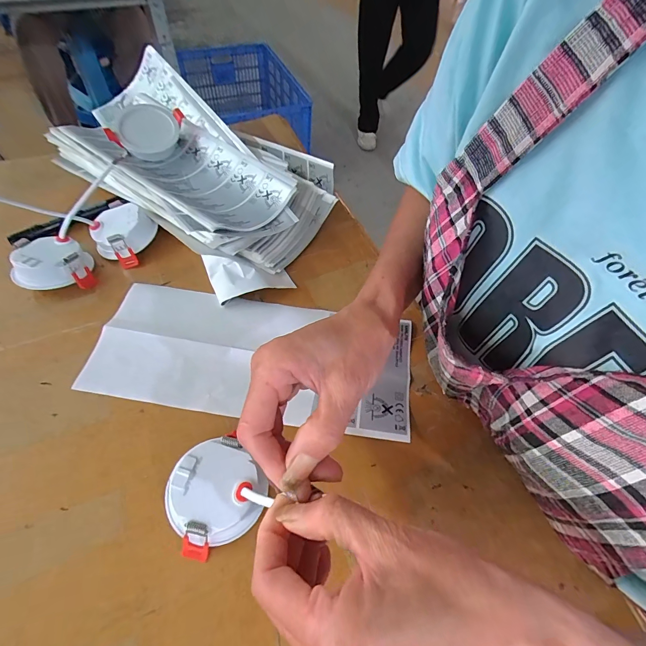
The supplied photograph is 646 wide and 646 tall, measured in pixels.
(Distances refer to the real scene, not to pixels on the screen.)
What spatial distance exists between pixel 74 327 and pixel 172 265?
11.4 centimetres

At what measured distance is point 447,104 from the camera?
0.225 metres

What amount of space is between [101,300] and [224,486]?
24.8cm

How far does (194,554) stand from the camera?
0.245 metres

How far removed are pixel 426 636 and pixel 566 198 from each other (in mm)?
194

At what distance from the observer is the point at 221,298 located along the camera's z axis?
0.366m

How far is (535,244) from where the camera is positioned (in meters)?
0.184

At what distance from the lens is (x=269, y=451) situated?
0.182 meters

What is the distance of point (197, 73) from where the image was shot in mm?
1965

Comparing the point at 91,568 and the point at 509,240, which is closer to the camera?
the point at 509,240

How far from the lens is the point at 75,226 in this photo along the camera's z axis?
396 millimetres

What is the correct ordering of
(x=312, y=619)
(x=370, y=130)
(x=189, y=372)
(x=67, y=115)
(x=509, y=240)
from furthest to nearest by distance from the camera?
(x=370, y=130)
(x=67, y=115)
(x=189, y=372)
(x=509, y=240)
(x=312, y=619)

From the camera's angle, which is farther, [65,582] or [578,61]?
[65,582]

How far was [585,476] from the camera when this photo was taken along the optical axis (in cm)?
16.8

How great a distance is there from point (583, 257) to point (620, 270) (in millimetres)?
16

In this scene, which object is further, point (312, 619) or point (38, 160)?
point (38, 160)

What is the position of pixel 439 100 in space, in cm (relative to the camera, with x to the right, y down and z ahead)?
(7.8, -14.9, 23.8)

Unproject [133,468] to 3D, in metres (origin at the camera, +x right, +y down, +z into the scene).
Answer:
(-0.149, 0.114, 0.279)

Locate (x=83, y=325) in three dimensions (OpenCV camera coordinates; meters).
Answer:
(-0.238, 0.003, 0.352)

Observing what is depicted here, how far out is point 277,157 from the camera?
1.511 feet

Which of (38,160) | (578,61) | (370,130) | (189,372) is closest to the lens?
(578,61)

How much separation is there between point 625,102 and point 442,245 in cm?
9.9

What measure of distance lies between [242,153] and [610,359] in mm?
416
